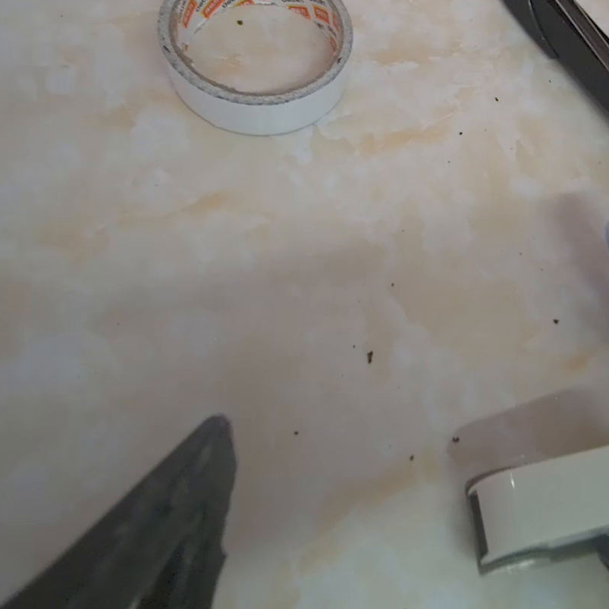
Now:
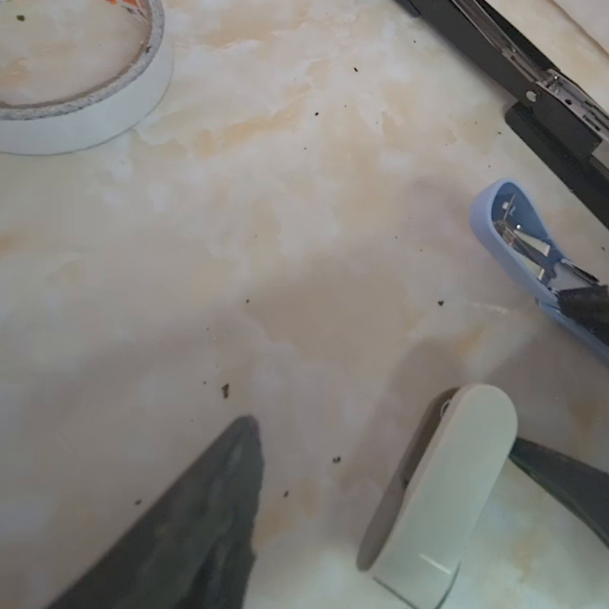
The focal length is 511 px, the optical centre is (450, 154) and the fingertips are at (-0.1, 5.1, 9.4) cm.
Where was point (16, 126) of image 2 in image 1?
[238, 108]
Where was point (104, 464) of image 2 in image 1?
[272, 396]
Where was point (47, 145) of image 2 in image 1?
[251, 127]
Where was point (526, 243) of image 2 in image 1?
out of view
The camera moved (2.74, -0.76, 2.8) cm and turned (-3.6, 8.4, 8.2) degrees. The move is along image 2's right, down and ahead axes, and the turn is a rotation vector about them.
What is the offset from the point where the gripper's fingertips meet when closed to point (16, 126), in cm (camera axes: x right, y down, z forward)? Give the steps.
Match in image 1: (238, 108)
Lens distortion: small
With the camera's turn undone = (238, 108) rotated by (3.6, -8.4, -8.2) degrees = (135, 110)
Disparity in x = 135 - 16 = 119 px
Pixels from centre = 135 - 450 = -315 px
Depth = (focal length * move right - pixels from centre * move ahead) / disparity = (511 * 2.74 - (-315) * 2.8) / 119 = (1400.14 - (-882)) / 119 = 2282.14 / 119 = 19.2 cm
Right of the camera = (x - centre x) * depth / focal length = (16 - 450) * 19.2 / 511 = -16.3 cm
Down from the camera = (y - centre y) * depth / focal length = (126 - 154) * 19.2 / 511 = -1.1 cm
From the fingertips = (right, down, depth) - fingertips = (-16.3, -1.1, 19.2) - (-0.1, 5.1, 9.4) = (-16.2, -6.2, 9.8) cm
Is that point where the fingertips would close? no
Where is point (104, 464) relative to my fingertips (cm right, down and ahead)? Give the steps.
Match in image 1: (272, 396)
Lens distortion: small
With the camera's turn undone = (272, 396) rotated by (3.6, -8.4, -8.2) degrees = (226, 399)
Disparity in x = 226 - 104 = 122 px
Pixels from centre = 226 - 450 = -224 px
Depth = (focal length * move right - pixels from centre * move ahead) / disparity = (511 * 2.74 - (-224) * 2.8) / 122 = (1400.14 - (-627.2)) / 122 = 2027.34 / 122 = 16.6 cm
Right of the camera ≈ -11.3 cm
Down from the camera ≈ 9.4 cm
From the fingertips = (right, down, depth) - fingertips = (-11.3, 9.4, 16.6) - (-0.1, 5.1, 9.4) = (-11.2, 4.3, 7.2) cm
Is that point where the fingertips would close? no
